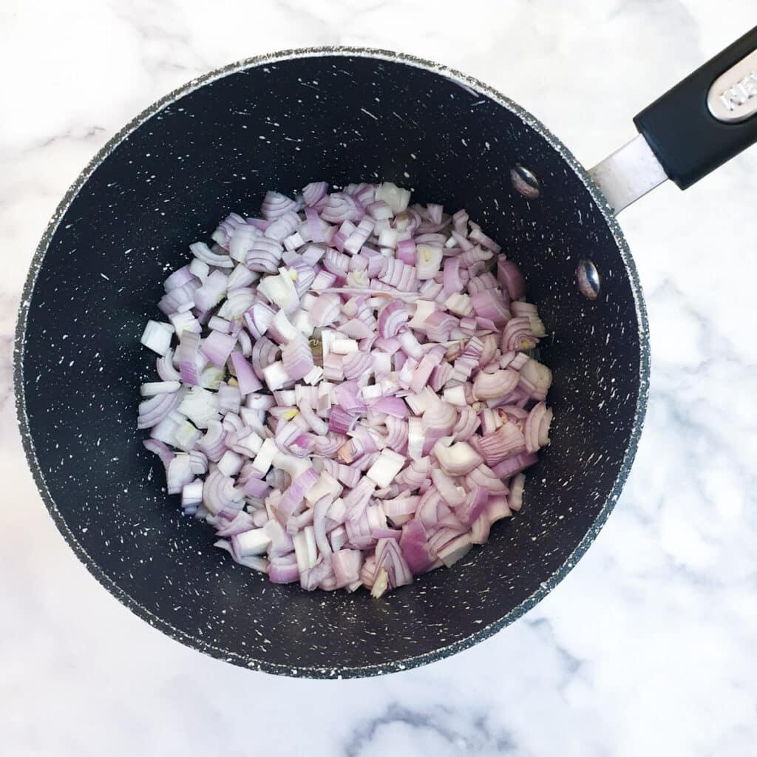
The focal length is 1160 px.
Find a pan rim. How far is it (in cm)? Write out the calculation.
Pixel: (249, 659)
Opposite edges: (131, 608), (540, 123)
Span in pixels = sqrt((540 - 131)^2 + (608 - 123)^2) = 634 px
Actual span: about 18.5 cm
Distance from the camera = focal length * actual span / span in pixels = 1160 * 18.5 / 634 = 33.8 cm
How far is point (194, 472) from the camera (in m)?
0.388
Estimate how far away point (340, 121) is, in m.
0.381
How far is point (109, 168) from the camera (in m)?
0.350
